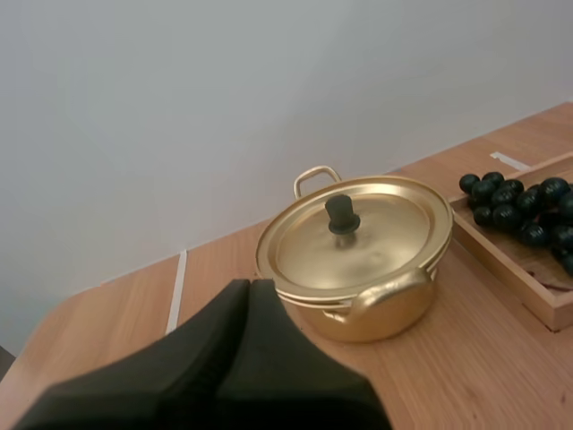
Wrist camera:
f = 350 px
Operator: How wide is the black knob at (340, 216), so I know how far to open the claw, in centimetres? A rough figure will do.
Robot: 2 cm
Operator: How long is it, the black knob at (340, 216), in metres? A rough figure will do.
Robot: 0.03 m
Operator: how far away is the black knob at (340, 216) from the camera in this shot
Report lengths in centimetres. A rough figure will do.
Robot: 29 cm
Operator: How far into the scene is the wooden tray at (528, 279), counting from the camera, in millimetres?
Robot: 257 mm
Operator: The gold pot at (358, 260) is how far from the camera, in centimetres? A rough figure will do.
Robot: 27 cm
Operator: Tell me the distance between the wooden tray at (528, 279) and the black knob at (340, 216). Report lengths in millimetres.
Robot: 147 mm
